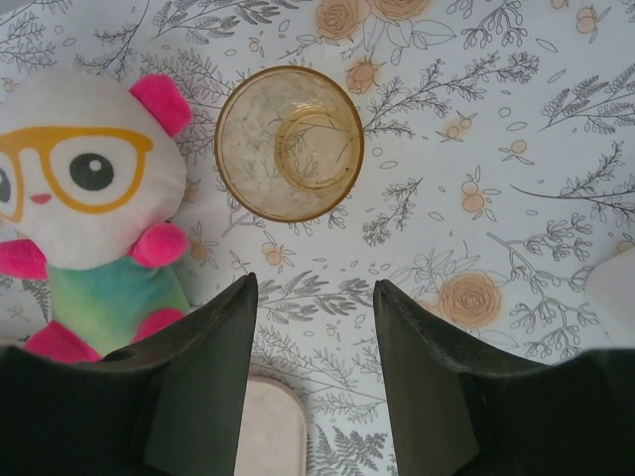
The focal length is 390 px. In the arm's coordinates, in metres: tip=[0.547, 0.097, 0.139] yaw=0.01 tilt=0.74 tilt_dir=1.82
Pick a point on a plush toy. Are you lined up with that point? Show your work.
Plush toy: pixel (93, 166)
Going straight down, the gripper lands at: (354, 238)
Offset right in the image ≈ -0.134 m
Offset up in the image ≈ 0.046 m
Image right, in the arm's axes = (cos(yaw), sin(yaw)) = (cos(0.01), sin(0.01)) = (1.000, 0.010)
Image up, in the arm's axes = (-sin(yaw), cos(yaw)) = (-0.010, 1.000)
Move = offset right × image right + offset up × image up = -0.134 × (1.000, 0.010) + 0.046 × (-0.010, 1.000) = (-0.134, 0.045) m
New position = tip + move = (0.547, 0.097) + (-0.134, 0.045) = (0.413, 0.142) m
Distance to move = √((-0.134)² + 0.045²) = 0.141 m
Lined up (within 0.02 m)? 0.141 ≥ 0.02, so no
